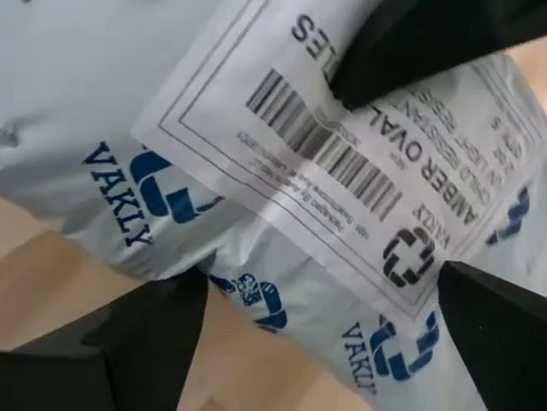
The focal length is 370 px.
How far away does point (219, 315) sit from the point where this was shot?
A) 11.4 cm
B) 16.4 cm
B

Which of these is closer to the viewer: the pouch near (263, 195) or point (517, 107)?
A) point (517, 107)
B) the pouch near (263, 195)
B

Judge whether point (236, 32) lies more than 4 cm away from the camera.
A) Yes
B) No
A

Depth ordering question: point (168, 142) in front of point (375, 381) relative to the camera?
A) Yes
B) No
A

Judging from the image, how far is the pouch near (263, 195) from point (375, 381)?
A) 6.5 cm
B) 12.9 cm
A

